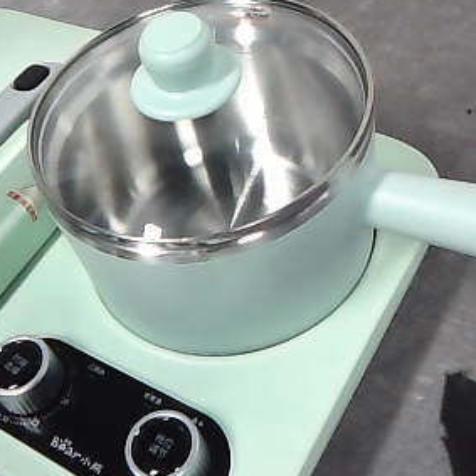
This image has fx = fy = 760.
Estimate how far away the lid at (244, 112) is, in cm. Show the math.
Actual size ≈ 15.1 cm
Endpoints: (37, 179), (367, 74)
Apparent size = √((367 − 37)² + (179 − 74)²) = 346 px
Depth = focal length × actual size / apparent size = 760 × 15.1 / 346 = 33.2 cm
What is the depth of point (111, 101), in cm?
36.6
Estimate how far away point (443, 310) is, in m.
0.409
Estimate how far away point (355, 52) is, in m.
0.328
